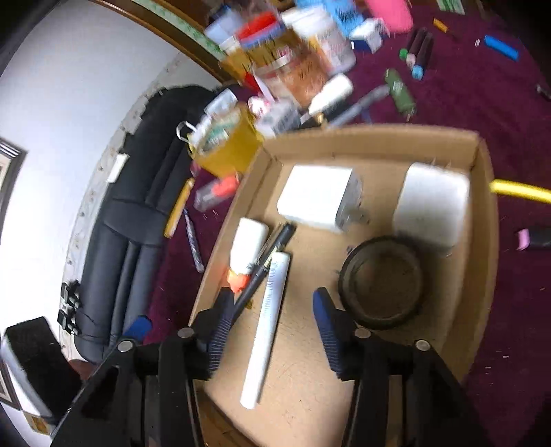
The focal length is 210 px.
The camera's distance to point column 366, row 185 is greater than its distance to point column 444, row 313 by six centimetres.
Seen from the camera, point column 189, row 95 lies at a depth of one hundred three centimetres.
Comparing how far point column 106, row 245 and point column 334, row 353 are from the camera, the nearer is point column 334, row 353.
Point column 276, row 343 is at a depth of sixteen centimetres.
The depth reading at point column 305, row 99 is twenty-two centimetres.
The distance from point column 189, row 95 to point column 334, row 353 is one hundred forty-four centimetres.
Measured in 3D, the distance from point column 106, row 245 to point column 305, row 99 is one hundred nine centimetres.
